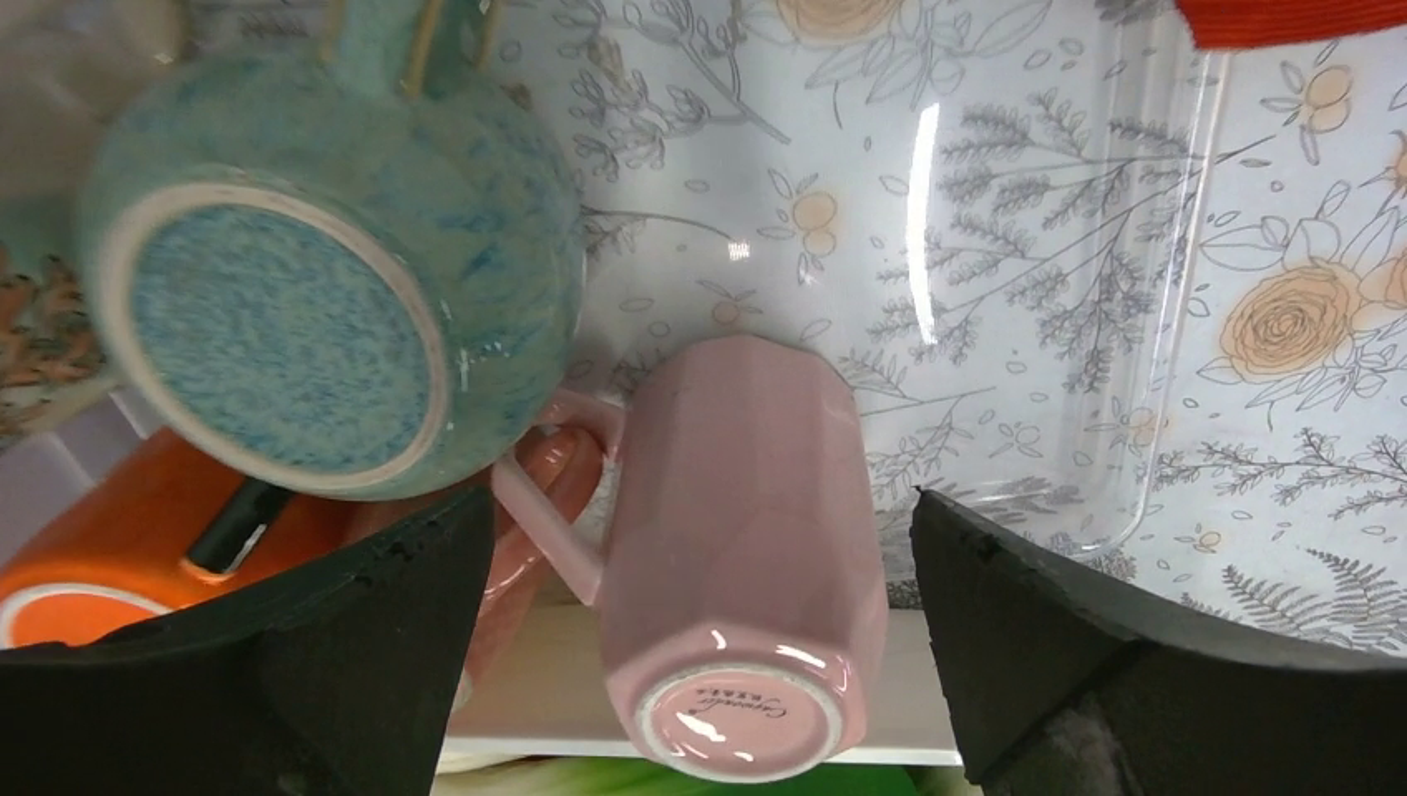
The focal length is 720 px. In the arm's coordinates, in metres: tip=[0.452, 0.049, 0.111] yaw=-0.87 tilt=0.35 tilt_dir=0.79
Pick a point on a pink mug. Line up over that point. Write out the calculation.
Pink mug: at (730, 584)
Going straight down, the gripper lands at: (709, 314)
Error right in the picture ≈ 0.008 m
Error up in the picture ≈ -0.018 m
Picture right, in the arm's axes = (cos(yaw), sin(yaw)) = (cos(-0.87), sin(-0.87)) = (0.645, -0.764)
Picture up, in the arm's axes = (-sin(yaw), cos(yaw)) = (0.764, 0.645)
Move = error right × picture right + error up × picture up = 0.008 × (0.645, -0.764) + (-0.018) × (0.764, 0.645) = (-0.009, -0.018) m
New position = tip + move = (0.452, 0.049) + (-0.009, -0.018) = (0.443, 0.031) m
Length of the move = √((-0.009)² + (-0.018)²) = 0.02012 m
Lined up before moving (within 0.02 m)? 0.02012 ≥ 0.02, so no
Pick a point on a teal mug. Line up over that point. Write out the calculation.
Teal mug: at (334, 257)
Going straight down, the gripper lands at: (709, 314)
Error right in the picture ≈ -0.069 m
Error up in the picture ≈ 0.048 m
Picture right, in the arm's axes = (cos(yaw), sin(yaw)) = (cos(-0.87), sin(-0.87)) = (0.645, -0.764)
Picture up, in the arm's axes = (-sin(yaw), cos(yaw)) = (0.764, 0.645)
Move = error right × picture right + error up × picture up = -0.069 × (0.645, -0.764) + 0.048 × (0.764, 0.645) = (-0.008, 0.084) m
New position = tip + move = (0.452, 0.049) + (-0.008, 0.084) = (0.444, 0.133) m
Length of the move = √((-0.008)² + 0.084²) = 0.084 m
Lined up before moving (within 0.02 m)? 0.084 ≥ 0.02, so no
